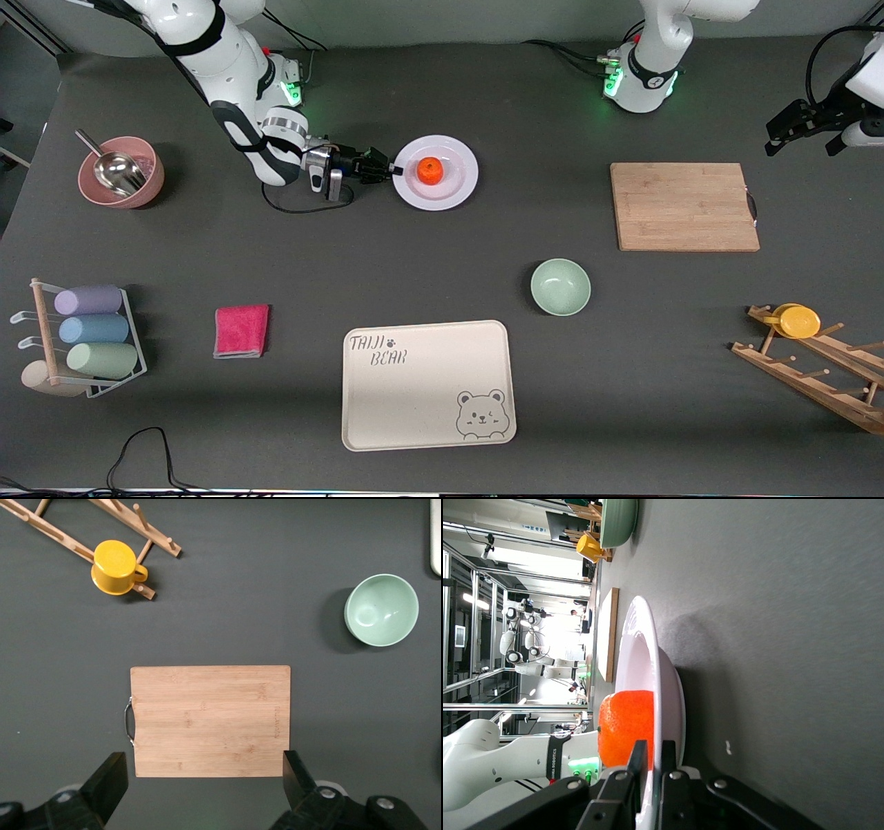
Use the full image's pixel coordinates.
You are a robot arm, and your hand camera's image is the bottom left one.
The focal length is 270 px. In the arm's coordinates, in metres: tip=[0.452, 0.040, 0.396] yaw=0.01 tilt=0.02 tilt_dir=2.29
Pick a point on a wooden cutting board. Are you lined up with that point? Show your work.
Wooden cutting board: pixel (210, 719)
Spot straight below the gripper: (220, 684)
Offset right in the picture ≈ -0.023 m
Offset up in the picture ≈ -0.074 m
Picture right, in the arm's axes = (cos(yaw), sin(yaw)) = (cos(0.01), sin(0.01)) = (1.000, 0.010)
Picture up, in the arm's axes = (-sin(yaw), cos(yaw)) = (-0.010, 1.000)
Move = offset right · picture right + offset up · picture up = -0.023 · (1.000, 0.010) + (-0.074) · (-0.010, 1.000) = (-0.022, -0.074) m
Goal = tip + move = (0.452, 0.040) + (-0.022, -0.074) = (0.430, -0.034) m
Distance to move = √((-0.022)² + (-0.074)²) = 0.077 m
Lined up (within 0.02 m)? 0.077 ≥ 0.02, so no
